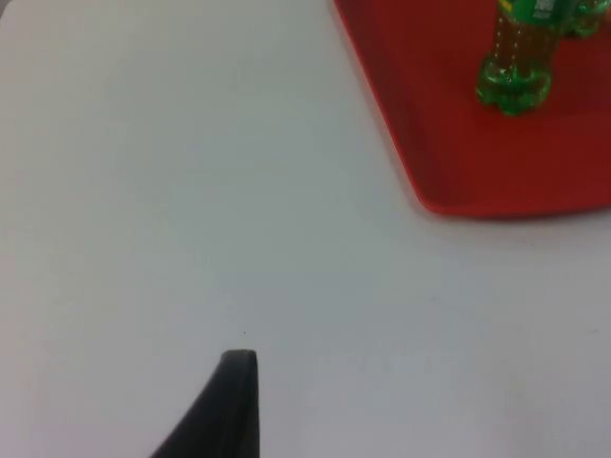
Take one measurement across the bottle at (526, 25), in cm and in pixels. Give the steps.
Actual span ≈ 4.9 cm
Edges: (496, 18), (561, 34)
Span in pixels = √((561 - 496)² + (34 - 18)²) = 67 px
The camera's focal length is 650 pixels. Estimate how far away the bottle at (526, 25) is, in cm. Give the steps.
Depth = focal length × actual span / span in pixels = 650 × 4.9 / 67 = 47.5 cm
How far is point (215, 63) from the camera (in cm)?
63.4
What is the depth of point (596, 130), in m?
0.543
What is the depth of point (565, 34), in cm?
62.4
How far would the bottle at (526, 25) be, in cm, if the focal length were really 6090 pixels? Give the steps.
Depth = focal length × actual span / span in pixels = 6090 × 4.9 / 67 = 445.4 cm
